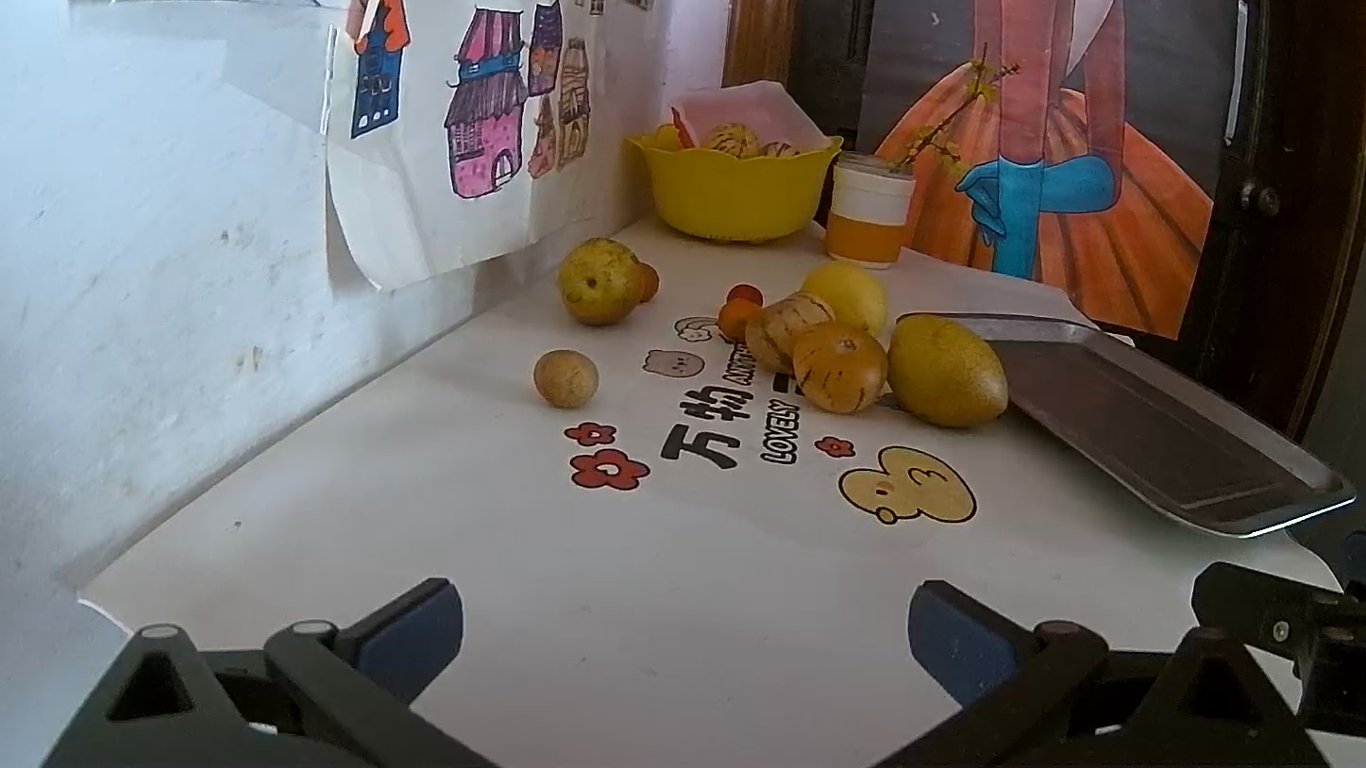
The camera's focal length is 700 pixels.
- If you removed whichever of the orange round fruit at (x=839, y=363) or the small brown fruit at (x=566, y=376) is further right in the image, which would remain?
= the small brown fruit
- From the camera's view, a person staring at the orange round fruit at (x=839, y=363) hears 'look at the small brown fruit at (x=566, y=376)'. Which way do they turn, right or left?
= left
